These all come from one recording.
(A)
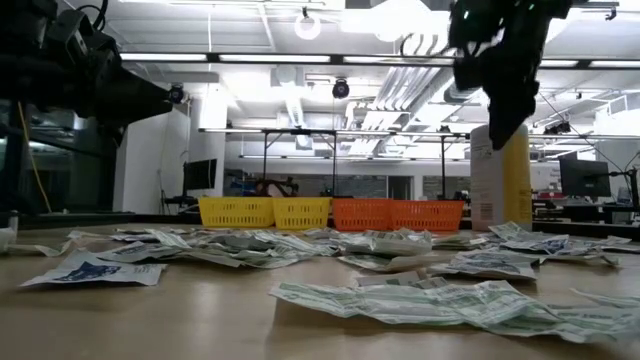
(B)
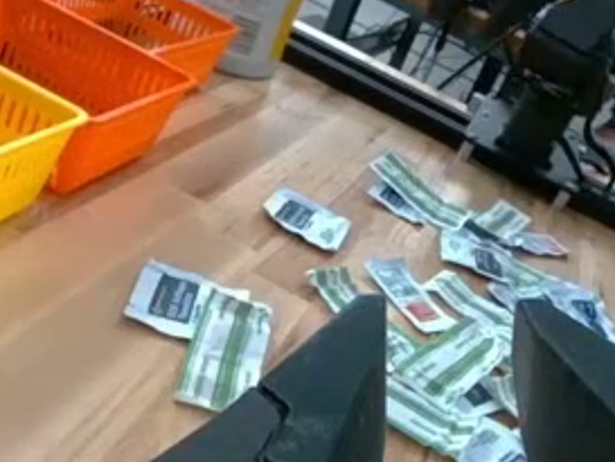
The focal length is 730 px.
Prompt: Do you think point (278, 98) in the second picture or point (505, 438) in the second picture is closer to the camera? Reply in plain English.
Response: Looking at point (278, 98) in the second picture and point (505, 438) in the second picture, what sits nearer the lens is point (505, 438) in the second picture.

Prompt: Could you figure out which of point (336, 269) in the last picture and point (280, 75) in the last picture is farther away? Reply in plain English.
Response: As for point (336, 269) in the last picture and point (280, 75) in the last picture, the farther away is point (280, 75) in the last picture.

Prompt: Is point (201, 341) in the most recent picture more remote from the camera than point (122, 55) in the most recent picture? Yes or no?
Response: no

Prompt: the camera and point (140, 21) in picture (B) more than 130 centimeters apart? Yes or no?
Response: no

